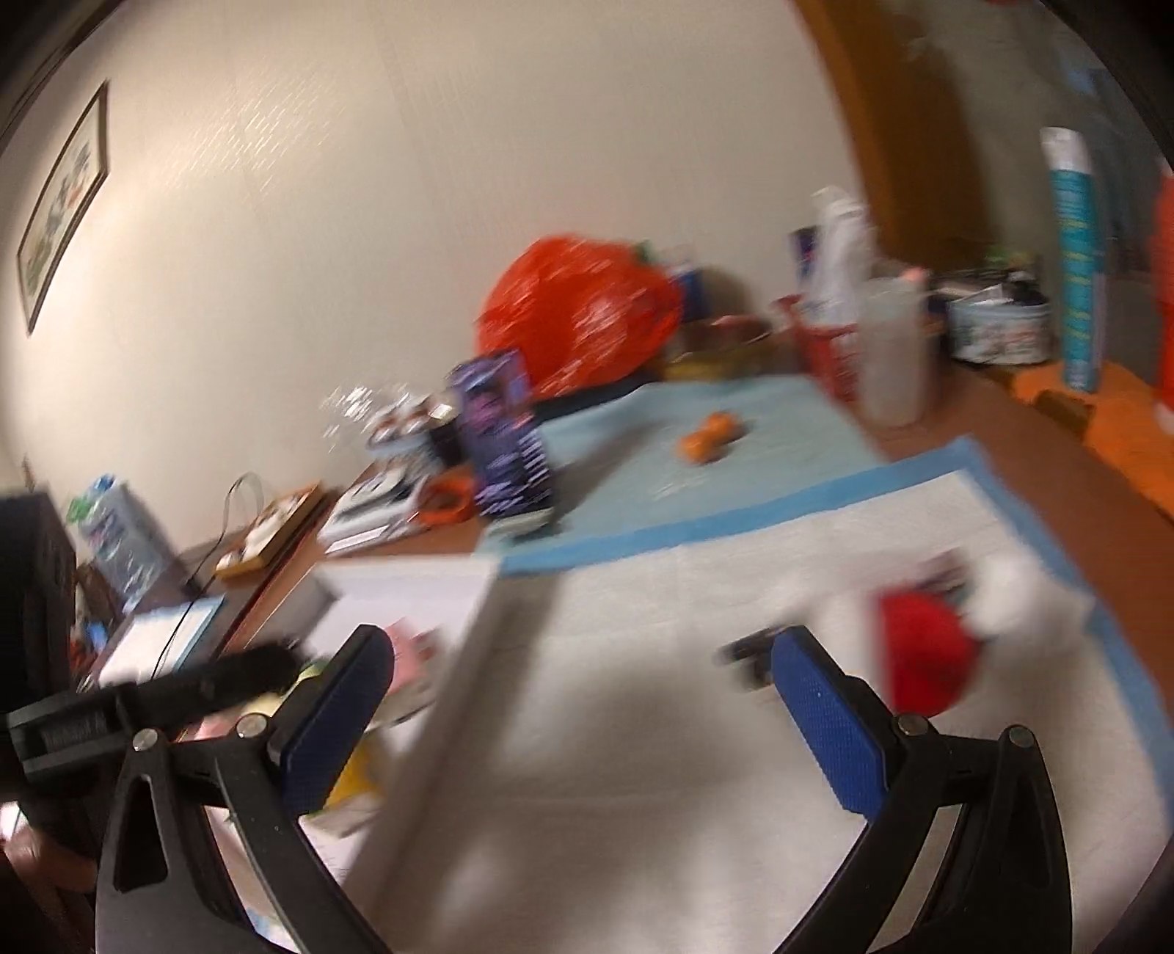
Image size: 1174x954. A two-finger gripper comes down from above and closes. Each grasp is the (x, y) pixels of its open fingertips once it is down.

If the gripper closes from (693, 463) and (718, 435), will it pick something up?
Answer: No

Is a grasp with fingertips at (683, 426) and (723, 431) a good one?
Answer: No

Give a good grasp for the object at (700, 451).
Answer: [[676, 459], [740, 427]]

